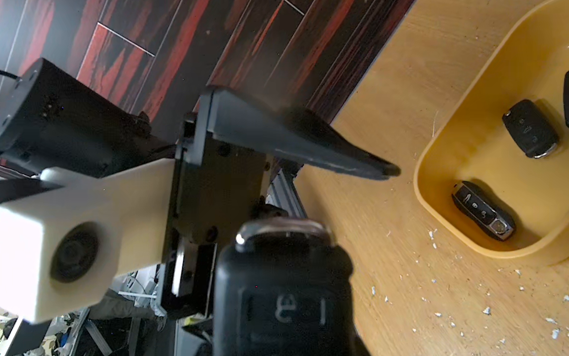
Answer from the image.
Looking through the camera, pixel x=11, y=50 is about 593 mm away.
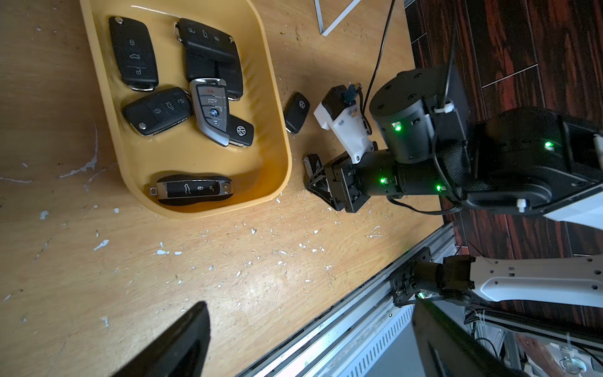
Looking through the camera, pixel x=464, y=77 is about 635 mm away.
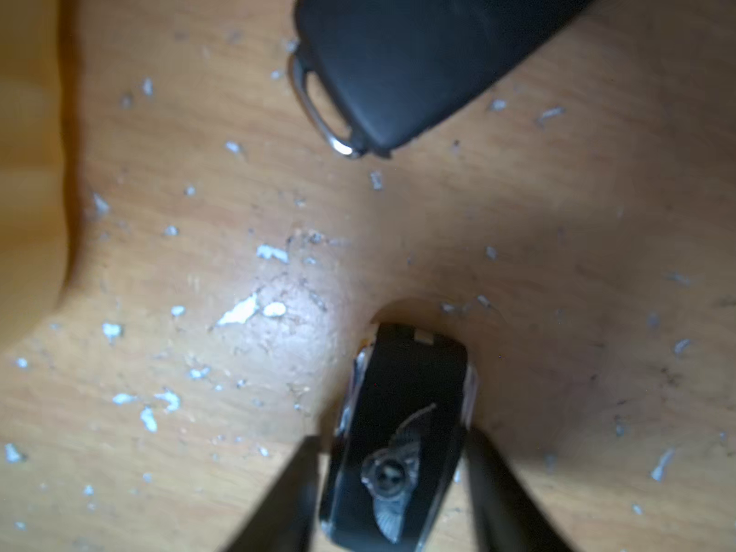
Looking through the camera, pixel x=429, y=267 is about 80 mm away.
